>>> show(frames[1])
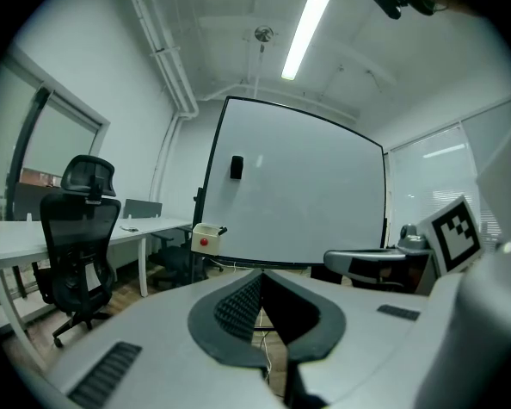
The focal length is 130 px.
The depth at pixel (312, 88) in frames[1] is 204.2 cm.
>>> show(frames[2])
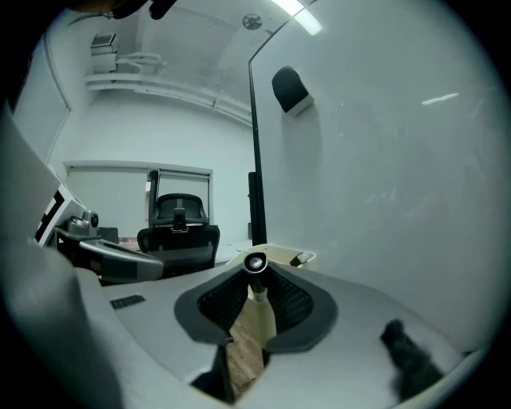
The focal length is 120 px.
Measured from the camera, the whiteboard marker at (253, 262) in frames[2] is 9.0 cm away.
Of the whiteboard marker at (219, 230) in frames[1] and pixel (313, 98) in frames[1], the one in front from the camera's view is the whiteboard marker at (219, 230) in frames[1].
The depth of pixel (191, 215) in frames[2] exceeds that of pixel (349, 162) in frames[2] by 56.8 cm.
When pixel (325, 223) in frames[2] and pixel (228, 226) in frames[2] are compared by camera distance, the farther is pixel (228, 226) in frames[2].
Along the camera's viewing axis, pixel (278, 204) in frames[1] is 62.6 cm out.
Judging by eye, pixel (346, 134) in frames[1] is 69.4 cm from the camera.
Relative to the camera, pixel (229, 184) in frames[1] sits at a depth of 61.0 cm.
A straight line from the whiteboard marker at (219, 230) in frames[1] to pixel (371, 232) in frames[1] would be 94.5 cm long.
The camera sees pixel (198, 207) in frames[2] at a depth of 74.8 cm.
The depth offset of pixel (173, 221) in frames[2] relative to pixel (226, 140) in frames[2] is -126.9 cm.
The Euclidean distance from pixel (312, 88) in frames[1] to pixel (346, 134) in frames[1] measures 243.2 cm.
